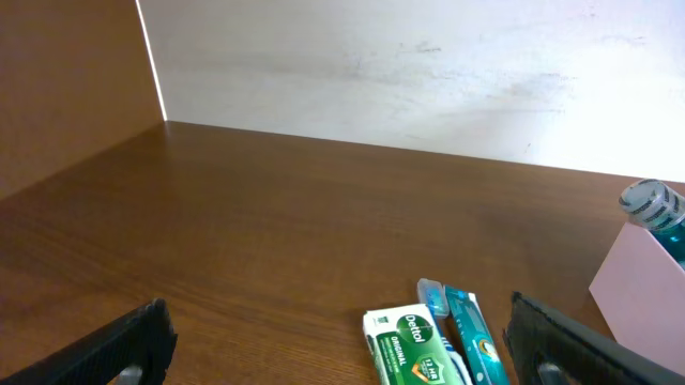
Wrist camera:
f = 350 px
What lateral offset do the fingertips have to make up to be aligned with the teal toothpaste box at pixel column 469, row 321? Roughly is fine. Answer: Roughly 104 mm right for the teal toothpaste box at pixel column 469, row 321.
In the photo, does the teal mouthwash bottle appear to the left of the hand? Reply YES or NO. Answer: NO
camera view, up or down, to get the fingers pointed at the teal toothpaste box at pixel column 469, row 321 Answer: Head down to aim at the teal toothpaste box at pixel column 469, row 321.
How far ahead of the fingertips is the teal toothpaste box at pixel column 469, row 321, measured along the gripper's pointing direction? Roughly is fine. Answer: 140 mm in the pointing direction.
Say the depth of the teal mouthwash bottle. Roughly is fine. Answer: 257 mm from the camera.
